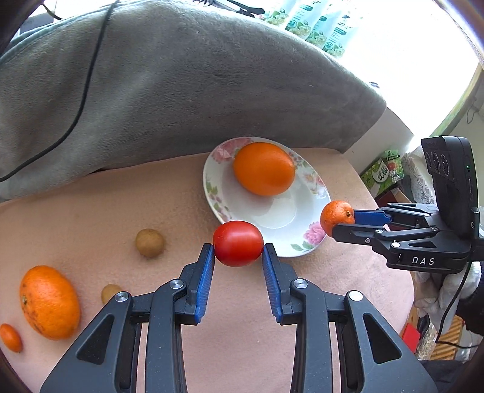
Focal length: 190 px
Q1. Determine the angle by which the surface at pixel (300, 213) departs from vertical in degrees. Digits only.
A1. 65

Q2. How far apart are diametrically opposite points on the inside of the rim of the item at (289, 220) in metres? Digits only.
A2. 0.165

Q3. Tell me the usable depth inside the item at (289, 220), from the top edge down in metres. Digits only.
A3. 0.025

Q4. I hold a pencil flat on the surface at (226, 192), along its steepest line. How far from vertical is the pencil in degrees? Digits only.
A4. 64

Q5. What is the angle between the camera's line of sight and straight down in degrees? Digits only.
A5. 38

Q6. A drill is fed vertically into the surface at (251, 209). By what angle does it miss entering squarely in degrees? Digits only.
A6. 4

